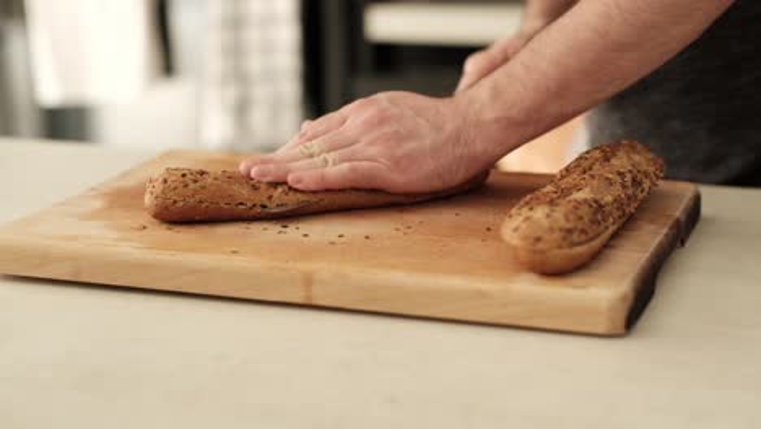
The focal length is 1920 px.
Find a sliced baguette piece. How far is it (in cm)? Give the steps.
Position in the image: (259, 199)
Endpoints: (145, 199), (487, 176)
Span in pixels = sqrt((487 - 145)^2 + (199 - 176)^2) = 343 px
Real span ≈ 25.5 cm
Distance = focal length * real span / span in pixels = 1920 * 25.5 / 343 = 142.7 cm
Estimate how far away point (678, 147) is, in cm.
179.1
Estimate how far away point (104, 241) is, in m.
1.376
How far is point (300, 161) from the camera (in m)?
1.483
